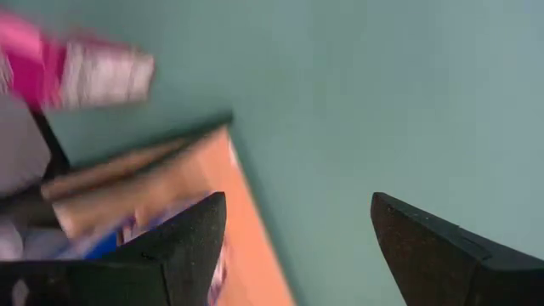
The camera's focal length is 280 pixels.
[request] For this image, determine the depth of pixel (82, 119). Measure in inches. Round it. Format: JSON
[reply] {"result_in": 12}
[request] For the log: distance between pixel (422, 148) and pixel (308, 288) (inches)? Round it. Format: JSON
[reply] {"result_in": 8}
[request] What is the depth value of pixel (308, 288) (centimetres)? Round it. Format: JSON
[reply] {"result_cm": 33}
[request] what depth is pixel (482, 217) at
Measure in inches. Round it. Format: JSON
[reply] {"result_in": 11}
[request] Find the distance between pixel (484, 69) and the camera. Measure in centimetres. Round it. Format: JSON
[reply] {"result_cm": 24}
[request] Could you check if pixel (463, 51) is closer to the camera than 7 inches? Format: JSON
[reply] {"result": false}
